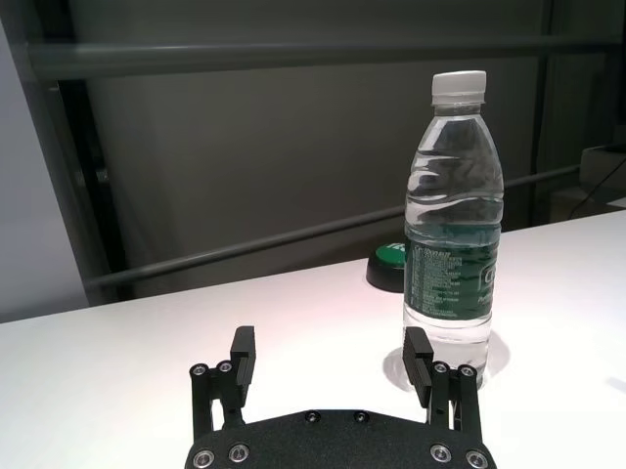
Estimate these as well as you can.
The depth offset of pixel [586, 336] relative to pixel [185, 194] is -51.3 cm.
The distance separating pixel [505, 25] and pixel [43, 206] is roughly 130.2 cm.
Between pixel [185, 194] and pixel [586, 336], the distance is 75.3 cm.
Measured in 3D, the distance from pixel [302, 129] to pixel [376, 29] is 32.3 cm.
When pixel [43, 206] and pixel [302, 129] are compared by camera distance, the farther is pixel [302, 129].
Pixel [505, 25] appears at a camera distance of 115.7 cm.
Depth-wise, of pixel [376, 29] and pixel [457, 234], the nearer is pixel [457, 234].
